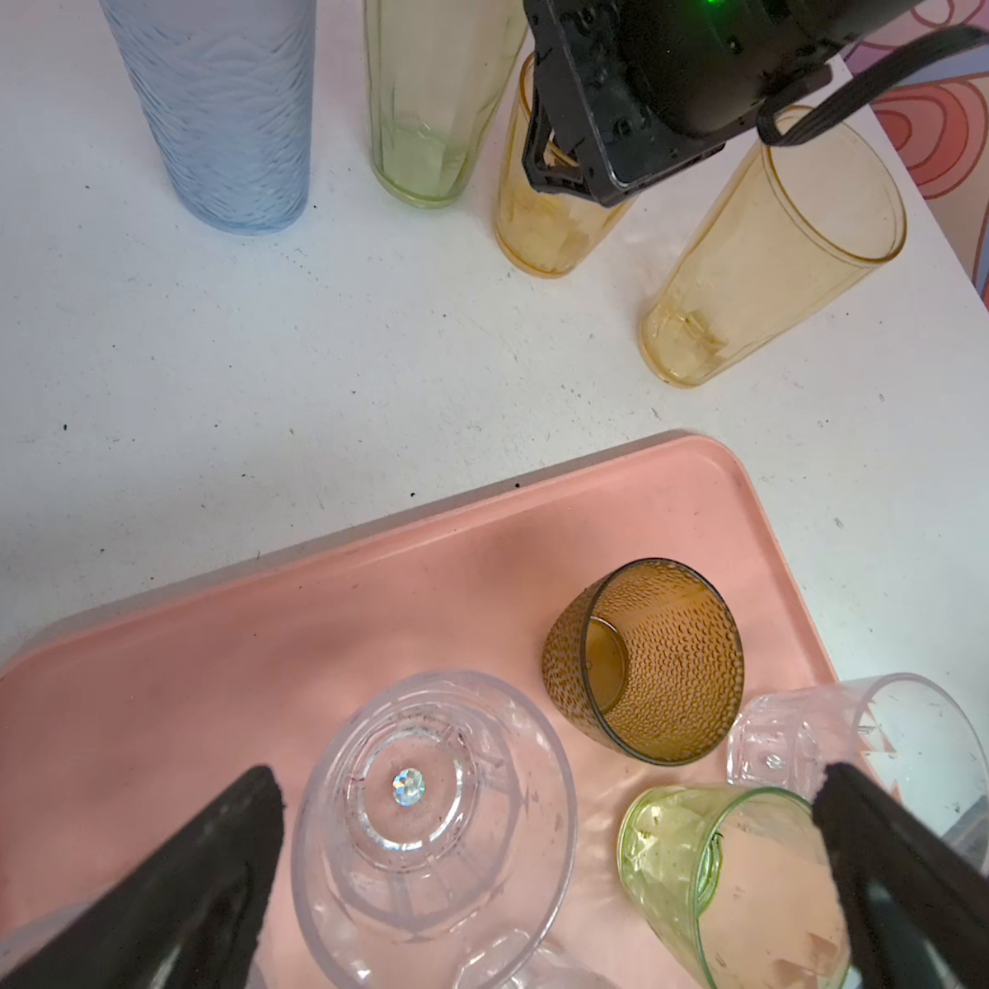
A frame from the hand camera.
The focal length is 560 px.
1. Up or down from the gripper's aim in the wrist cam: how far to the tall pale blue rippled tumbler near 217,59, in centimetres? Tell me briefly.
A correction of 12.8cm up.
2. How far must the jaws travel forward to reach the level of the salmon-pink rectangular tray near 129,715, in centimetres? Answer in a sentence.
The salmon-pink rectangular tray near 129,715 is 9.6cm ahead.
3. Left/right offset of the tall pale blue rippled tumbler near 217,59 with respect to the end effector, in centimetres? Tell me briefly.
Just about 12.1cm left.
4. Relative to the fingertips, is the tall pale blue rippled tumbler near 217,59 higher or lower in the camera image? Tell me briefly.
The tall pale blue rippled tumbler near 217,59 is higher in the camera image.
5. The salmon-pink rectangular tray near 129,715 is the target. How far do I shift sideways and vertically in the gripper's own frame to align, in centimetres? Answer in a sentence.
Move 16.2cm left and 8.4cm down.
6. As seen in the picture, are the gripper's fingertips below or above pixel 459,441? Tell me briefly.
In the picture, the gripper's fingertips are below pixel 459,441.
